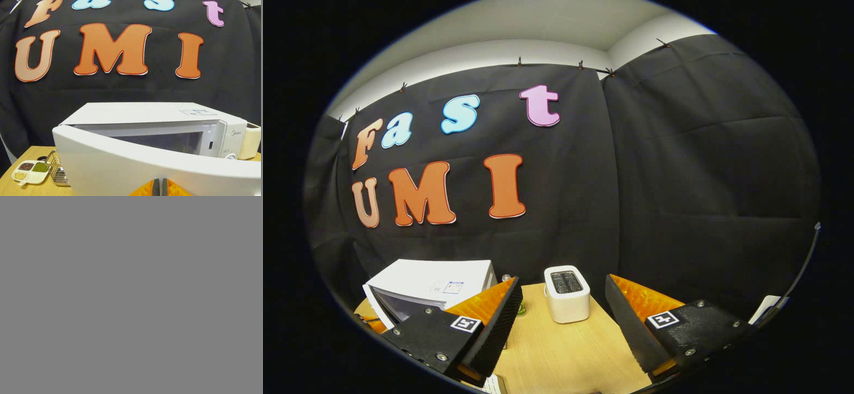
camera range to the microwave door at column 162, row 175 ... 12.7 centimeters.
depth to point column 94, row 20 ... 65.9 centimeters.
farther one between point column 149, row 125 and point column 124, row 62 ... Point column 124, row 62.
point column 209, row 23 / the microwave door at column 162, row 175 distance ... 102.4 centimeters.
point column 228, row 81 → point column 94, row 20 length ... 90.7 centimeters.
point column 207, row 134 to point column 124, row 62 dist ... 54.8 centimeters.
